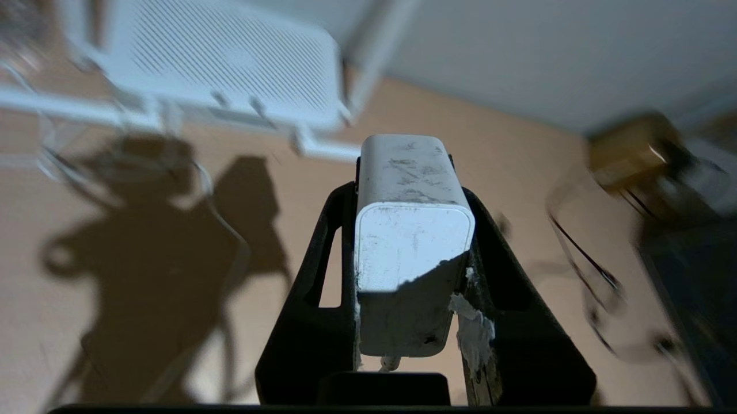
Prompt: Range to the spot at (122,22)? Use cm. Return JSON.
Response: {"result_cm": 32.6}

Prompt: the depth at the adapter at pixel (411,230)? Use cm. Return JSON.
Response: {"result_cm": 9.5}

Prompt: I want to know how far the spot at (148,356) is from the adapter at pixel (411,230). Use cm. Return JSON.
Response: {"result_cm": 27.9}

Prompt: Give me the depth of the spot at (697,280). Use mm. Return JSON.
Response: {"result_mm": 600}

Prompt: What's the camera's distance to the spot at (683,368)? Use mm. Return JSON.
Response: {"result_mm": 591}

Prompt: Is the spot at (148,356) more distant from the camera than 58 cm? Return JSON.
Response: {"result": false}

